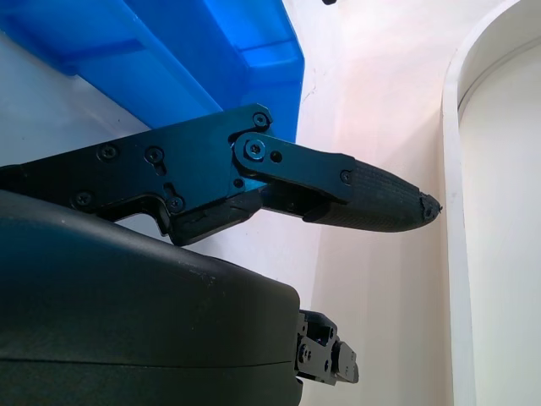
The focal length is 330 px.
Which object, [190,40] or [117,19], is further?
[190,40]

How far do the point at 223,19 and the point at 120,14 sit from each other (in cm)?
19.9

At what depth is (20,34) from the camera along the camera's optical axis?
164 mm

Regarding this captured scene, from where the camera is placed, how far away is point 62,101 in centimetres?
18.9

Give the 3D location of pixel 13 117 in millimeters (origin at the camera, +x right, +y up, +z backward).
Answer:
(-134, 44, -166)

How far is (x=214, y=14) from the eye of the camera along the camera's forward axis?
1.030 ft

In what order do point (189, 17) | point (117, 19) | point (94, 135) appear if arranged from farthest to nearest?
point (189, 17) > point (94, 135) > point (117, 19)

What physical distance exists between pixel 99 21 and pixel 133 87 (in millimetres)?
49

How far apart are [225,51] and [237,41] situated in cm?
1.7

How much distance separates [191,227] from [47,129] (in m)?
0.153

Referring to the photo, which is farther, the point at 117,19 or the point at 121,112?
the point at 121,112

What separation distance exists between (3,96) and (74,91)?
3.8cm

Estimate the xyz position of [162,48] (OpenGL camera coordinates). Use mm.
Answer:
(-55, 75, -159)

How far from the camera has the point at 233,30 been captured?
1.077 ft

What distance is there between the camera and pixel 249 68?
1.215 ft

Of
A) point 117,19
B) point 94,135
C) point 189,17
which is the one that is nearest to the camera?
point 117,19

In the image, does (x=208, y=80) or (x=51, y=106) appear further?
(x=208, y=80)

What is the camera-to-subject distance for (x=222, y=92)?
13.29 inches

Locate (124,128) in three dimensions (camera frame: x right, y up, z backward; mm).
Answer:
(-106, 52, -228)

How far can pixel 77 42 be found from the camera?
16.7 cm

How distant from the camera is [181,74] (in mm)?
174

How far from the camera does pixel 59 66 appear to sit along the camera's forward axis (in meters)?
0.182

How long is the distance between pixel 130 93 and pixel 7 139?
7.0cm
